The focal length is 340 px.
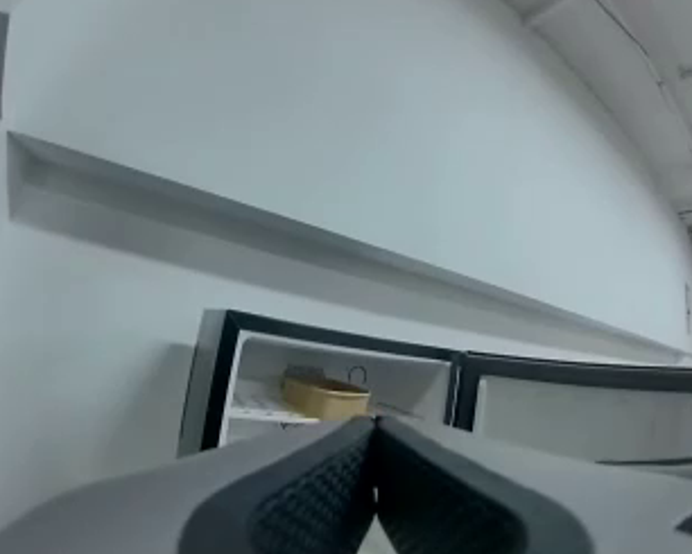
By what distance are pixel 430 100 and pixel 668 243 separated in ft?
10.407

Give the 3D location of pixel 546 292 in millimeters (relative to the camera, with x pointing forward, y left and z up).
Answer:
(1264, -813, -73)

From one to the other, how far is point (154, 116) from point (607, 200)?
7.505ft

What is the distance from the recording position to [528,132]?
4.369 ft

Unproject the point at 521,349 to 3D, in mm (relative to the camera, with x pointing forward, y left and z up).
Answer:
(1395, -771, -330)

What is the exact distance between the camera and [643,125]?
198.8 centimetres

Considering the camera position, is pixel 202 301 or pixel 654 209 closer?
pixel 202 301

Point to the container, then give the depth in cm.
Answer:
(322,394), 51.9 cm

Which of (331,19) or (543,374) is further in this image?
(331,19)

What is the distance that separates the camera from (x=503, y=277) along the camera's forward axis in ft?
3.700

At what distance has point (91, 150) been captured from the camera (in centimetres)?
57.2

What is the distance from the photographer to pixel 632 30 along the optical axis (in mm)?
1304

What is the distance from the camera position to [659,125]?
6.303 ft

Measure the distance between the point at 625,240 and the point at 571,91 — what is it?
1031 millimetres

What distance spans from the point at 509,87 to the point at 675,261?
2976mm

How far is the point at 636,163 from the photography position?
2211mm

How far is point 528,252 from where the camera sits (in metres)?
1.221

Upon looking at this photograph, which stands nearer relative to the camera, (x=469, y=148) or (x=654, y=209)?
(x=469, y=148)
